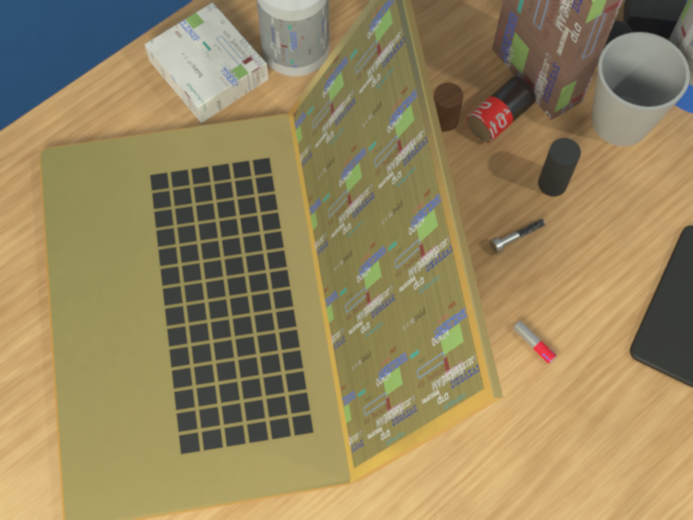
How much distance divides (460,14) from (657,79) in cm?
20.8

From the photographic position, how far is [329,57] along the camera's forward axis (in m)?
0.954

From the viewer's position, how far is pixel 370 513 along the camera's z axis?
0.894 meters

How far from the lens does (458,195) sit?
3.312 feet

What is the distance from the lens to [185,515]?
2.929 ft

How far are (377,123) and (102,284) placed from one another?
286 millimetres

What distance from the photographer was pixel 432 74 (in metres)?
1.061

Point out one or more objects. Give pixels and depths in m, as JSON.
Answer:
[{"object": "bolt", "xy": [515, 236], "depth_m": 0.981}, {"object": "cylinder", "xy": [448, 105], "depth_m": 0.997}]

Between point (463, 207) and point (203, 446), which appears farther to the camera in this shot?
point (463, 207)

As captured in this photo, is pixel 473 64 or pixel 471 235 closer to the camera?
pixel 471 235

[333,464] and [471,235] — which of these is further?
[471,235]

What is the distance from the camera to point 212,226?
98.1cm

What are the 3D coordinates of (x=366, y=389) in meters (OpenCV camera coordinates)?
(0.016, 0.104, 0.874)

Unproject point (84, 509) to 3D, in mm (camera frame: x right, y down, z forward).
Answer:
(-213, 202, 882)

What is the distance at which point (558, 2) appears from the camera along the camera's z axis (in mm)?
917

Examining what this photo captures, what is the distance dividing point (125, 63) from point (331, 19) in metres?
0.208

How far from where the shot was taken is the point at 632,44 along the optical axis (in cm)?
98.7

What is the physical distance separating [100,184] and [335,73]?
24.1 centimetres
